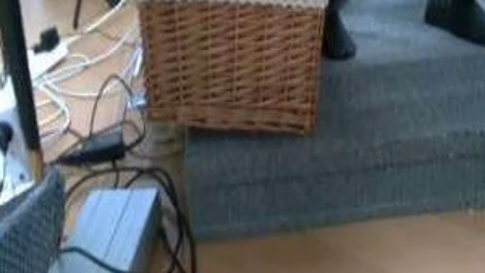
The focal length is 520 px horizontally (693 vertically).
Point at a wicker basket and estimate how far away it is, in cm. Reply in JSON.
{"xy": [233, 57], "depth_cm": 85.9}
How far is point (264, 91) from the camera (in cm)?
88.5
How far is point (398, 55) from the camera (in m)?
1.108
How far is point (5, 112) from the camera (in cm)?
100.7
